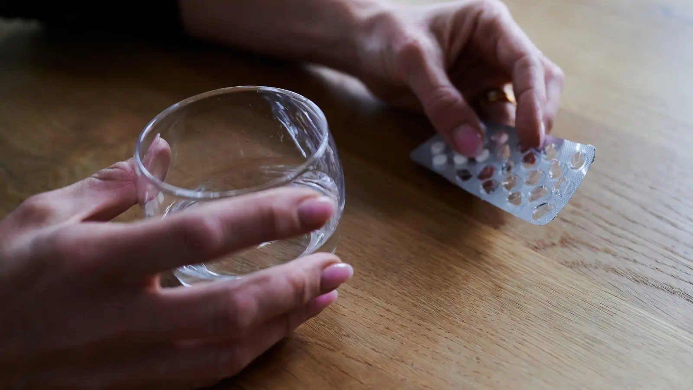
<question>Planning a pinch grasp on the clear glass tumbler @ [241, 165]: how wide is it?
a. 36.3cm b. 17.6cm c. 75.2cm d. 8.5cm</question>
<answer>d</answer>
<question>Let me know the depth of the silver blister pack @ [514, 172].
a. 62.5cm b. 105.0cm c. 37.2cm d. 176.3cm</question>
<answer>c</answer>
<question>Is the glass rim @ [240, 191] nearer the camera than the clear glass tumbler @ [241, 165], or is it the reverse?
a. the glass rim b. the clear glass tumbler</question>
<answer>a</answer>
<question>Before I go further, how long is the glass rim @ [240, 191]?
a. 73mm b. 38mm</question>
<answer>a</answer>
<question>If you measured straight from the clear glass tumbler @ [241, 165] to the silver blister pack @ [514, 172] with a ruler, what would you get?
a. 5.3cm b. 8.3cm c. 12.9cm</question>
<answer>c</answer>
